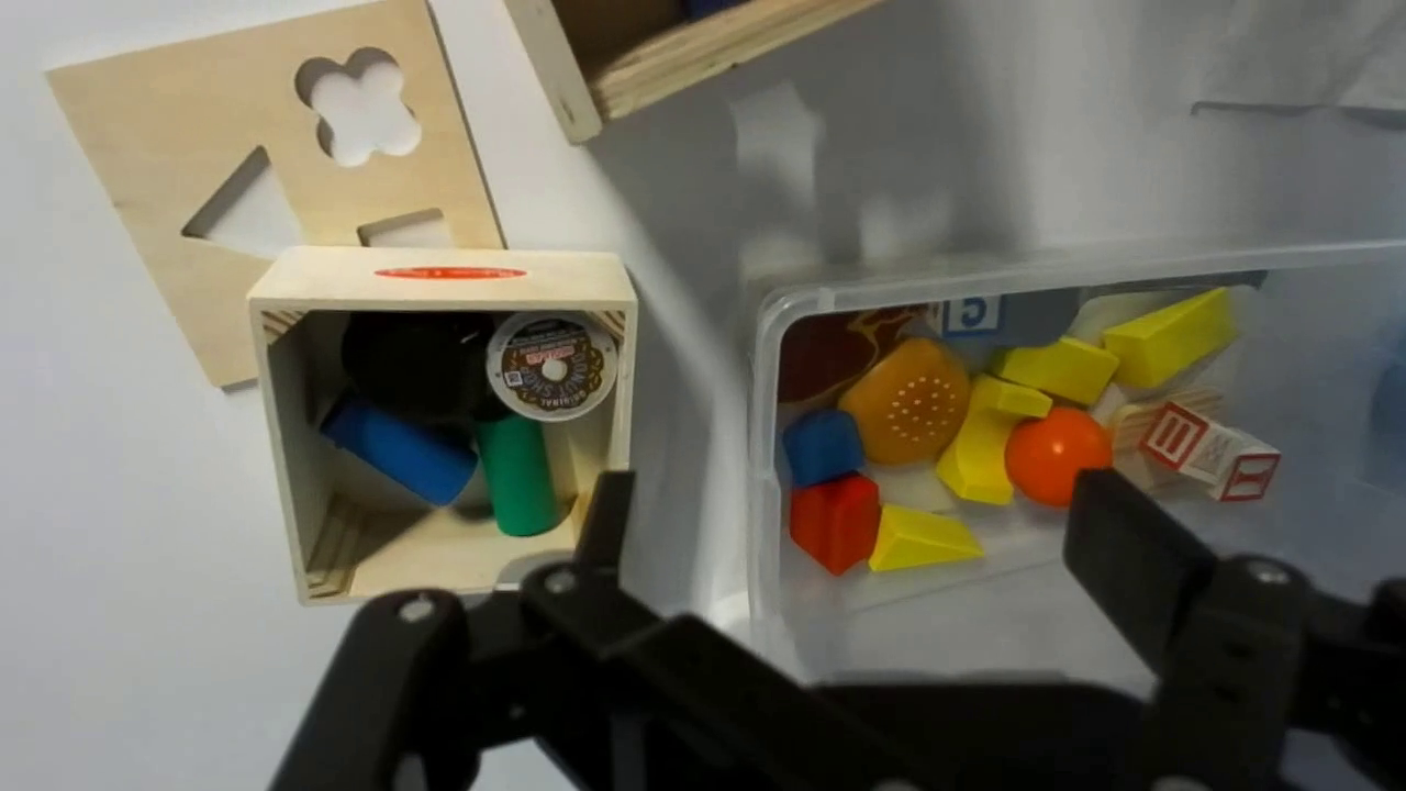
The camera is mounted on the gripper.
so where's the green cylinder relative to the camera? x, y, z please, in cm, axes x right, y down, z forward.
(-8.5, 1.7, 34.9)
